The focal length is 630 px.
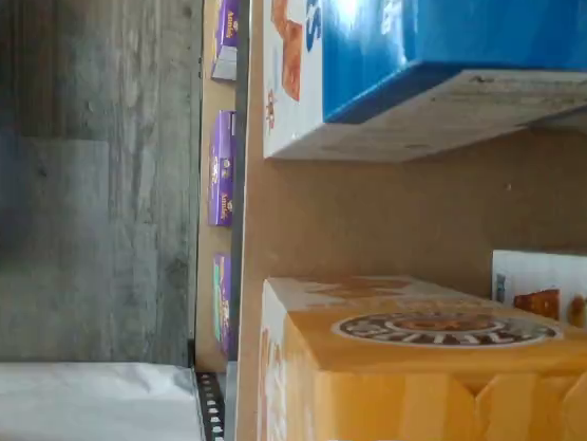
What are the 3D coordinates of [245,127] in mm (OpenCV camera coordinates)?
(-27, -51, 356)

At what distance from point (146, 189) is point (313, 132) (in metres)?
0.840

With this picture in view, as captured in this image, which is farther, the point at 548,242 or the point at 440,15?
the point at 548,242

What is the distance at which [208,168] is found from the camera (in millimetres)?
957

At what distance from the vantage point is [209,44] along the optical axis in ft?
3.134

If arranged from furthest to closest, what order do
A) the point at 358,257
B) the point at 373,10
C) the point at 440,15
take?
the point at 358,257, the point at 373,10, the point at 440,15

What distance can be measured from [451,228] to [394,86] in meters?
0.218

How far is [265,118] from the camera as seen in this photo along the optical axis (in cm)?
31.7

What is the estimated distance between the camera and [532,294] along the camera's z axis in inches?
11.93

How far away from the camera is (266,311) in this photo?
295 millimetres

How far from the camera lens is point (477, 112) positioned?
17.2 centimetres

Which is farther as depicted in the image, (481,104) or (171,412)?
(171,412)

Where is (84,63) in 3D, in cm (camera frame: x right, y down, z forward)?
(-32.1, -24.0, 100.8)

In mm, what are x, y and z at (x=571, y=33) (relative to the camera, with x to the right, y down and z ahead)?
(51, -34, 116)

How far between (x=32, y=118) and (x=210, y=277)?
0.361m

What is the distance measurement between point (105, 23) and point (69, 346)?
502 mm

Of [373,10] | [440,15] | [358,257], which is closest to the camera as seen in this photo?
[440,15]

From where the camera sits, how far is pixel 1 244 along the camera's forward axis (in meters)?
0.983

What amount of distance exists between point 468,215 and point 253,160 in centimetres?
12.0

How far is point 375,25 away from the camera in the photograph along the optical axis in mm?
144

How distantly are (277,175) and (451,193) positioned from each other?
96 millimetres

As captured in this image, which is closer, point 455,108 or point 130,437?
point 455,108

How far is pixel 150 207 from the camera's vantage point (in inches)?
40.35
